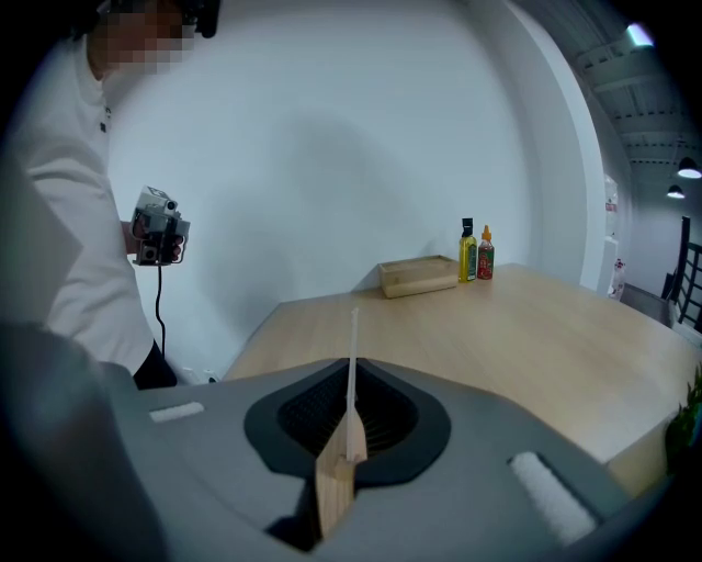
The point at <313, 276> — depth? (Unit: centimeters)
54.9

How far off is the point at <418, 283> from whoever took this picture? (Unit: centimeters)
45.2

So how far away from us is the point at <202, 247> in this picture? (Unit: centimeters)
49.2

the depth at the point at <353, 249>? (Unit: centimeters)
53.3

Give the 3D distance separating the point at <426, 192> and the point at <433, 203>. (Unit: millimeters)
46

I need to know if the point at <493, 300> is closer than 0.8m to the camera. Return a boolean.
True

